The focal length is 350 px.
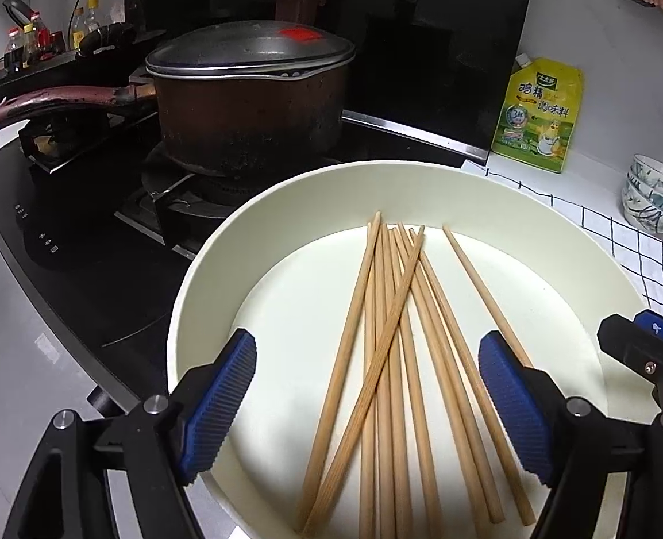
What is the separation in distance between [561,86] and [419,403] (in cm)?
51.2

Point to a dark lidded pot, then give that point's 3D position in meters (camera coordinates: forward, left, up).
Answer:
(248, 98), at (0.225, 0.062, 0.120)

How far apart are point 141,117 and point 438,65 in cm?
49.9

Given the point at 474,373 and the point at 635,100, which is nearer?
the point at 474,373

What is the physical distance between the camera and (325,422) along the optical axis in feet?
0.561

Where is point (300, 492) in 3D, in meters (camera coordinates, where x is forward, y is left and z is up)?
(0.149, 0.018, -0.110)

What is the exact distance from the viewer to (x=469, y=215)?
0.916ft

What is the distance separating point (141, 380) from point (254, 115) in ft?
0.674

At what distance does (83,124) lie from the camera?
0.449 metres

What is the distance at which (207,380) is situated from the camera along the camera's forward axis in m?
0.092

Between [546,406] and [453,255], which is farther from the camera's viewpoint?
[453,255]

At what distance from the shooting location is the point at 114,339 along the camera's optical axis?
229 mm

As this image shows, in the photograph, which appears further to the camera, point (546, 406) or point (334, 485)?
point (334, 485)

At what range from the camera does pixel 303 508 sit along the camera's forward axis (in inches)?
5.52

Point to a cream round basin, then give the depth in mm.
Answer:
(265, 224), 230 mm

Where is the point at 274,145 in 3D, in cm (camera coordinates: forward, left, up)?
(26.0, 4.6, 9.6)

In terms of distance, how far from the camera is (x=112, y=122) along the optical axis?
49.5cm

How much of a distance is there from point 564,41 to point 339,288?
503 millimetres

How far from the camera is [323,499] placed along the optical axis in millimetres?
143
